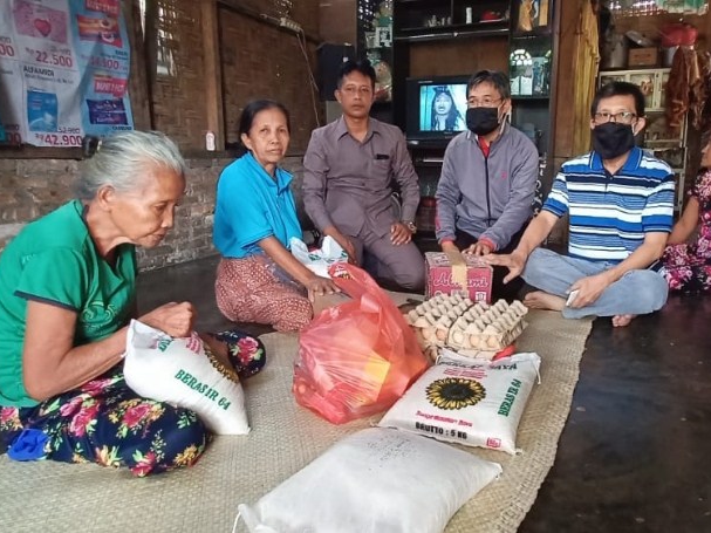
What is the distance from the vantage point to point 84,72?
12.3ft

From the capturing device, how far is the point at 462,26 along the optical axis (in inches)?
220

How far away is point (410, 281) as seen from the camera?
3363 mm

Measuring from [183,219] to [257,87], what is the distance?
1.70m

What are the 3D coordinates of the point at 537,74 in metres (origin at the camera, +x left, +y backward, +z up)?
(-1.77, -5.29, 1.87)

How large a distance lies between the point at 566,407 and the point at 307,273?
1253 mm

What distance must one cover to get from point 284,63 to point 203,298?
135 inches

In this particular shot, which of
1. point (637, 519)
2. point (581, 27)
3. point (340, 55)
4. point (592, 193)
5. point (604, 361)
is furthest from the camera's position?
point (340, 55)

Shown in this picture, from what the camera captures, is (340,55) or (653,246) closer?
(653,246)

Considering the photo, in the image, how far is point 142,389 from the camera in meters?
1.42

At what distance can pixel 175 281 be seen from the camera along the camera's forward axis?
3.92 meters

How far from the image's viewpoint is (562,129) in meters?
5.32

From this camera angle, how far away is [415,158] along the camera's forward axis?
603 centimetres

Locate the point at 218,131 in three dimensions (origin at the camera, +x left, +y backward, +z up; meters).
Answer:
(1.21, -4.97, 1.20)

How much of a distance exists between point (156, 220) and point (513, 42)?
489 centimetres

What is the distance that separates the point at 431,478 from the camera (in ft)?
3.83

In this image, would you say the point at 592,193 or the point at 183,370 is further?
the point at 592,193

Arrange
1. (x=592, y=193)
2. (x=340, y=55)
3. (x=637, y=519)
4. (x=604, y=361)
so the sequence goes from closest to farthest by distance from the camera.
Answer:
(x=637, y=519) → (x=604, y=361) → (x=592, y=193) → (x=340, y=55)

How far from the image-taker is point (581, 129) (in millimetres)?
5274

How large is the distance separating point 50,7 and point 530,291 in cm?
341

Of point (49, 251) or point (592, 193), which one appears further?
point (592, 193)

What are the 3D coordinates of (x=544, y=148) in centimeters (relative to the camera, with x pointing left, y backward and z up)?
(-188, -541, 118)

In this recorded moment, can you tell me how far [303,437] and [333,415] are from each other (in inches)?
4.2
